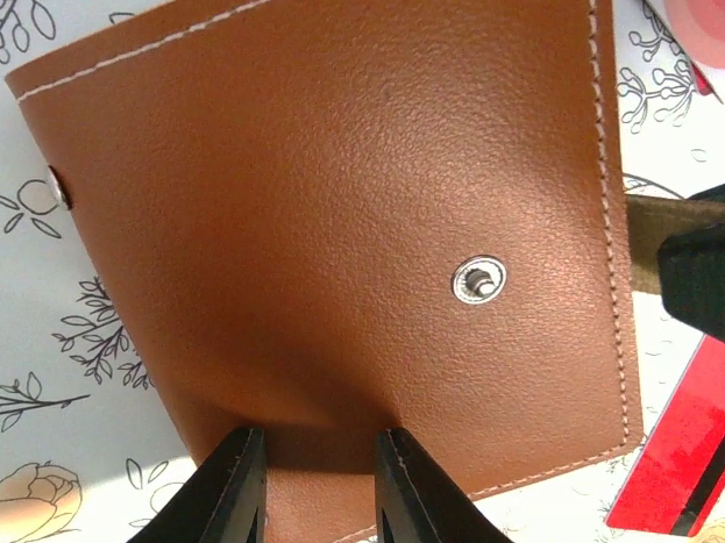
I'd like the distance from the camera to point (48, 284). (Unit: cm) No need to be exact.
~8 cm.
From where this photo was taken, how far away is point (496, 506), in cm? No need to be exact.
~14 cm.
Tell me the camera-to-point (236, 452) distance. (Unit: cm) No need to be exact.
~8 cm.
